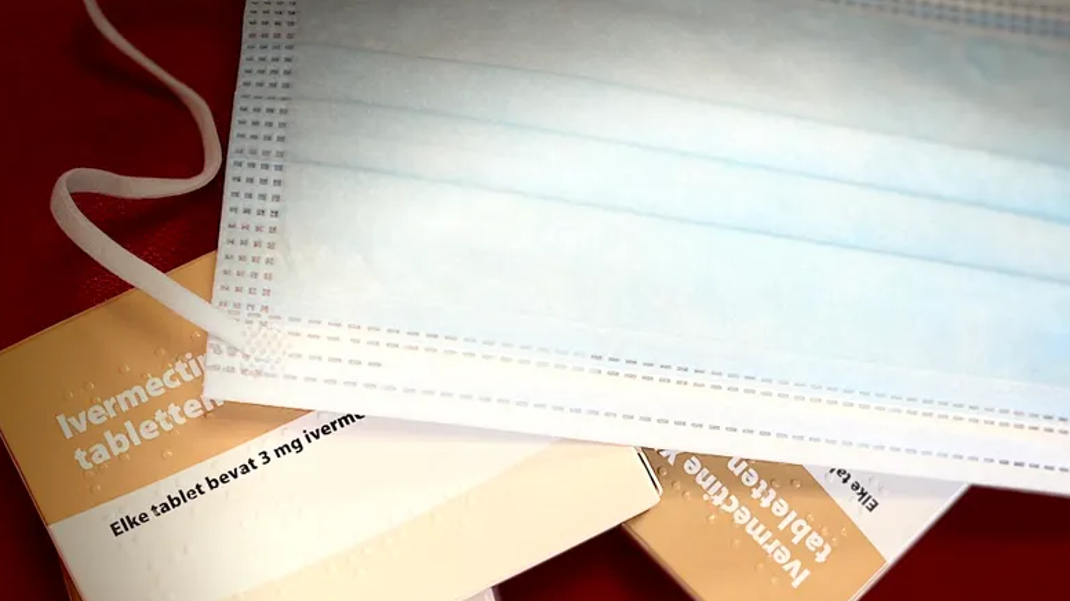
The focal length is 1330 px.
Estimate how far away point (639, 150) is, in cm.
24.2
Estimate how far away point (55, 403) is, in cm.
23.5
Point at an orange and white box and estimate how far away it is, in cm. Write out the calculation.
Pixel: (264, 510)
Edge pixels: (21, 470), (651, 505)
Size in the image = sqrt((651 - 21)**2 + (505 - 470)**2) = 631 px
True size ~ 11.2 cm
Distance from the camera = focal length * true size / size in the image = 1330 * 11.2 / 631 = 23.6 cm
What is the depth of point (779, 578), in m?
0.246
